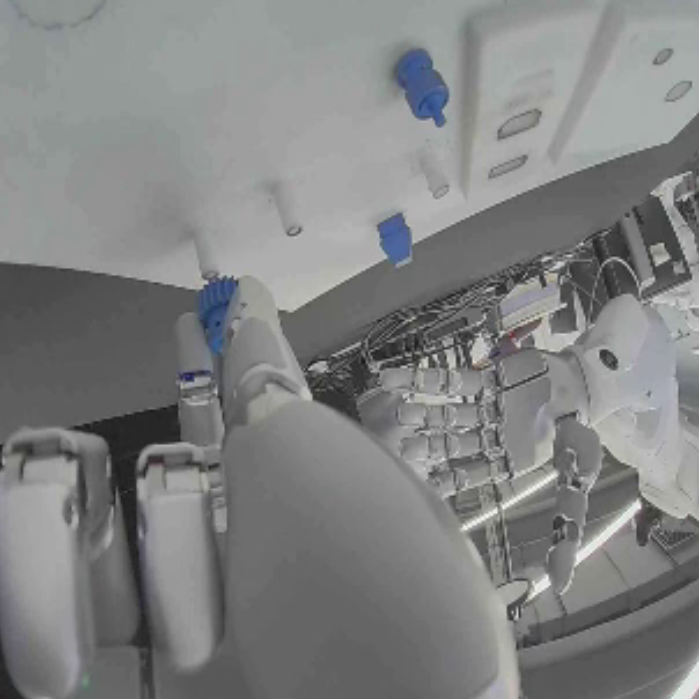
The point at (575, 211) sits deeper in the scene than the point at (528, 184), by 12 centimetres.
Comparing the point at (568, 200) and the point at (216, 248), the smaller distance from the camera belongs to the point at (216, 248).
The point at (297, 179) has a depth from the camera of 13 centimetres.
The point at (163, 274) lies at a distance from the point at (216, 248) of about 3 centimetres.
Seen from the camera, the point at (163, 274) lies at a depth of 14 centimetres.
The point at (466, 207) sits 22 centimetres from the camera.
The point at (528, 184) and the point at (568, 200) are 14 centimetres apart.
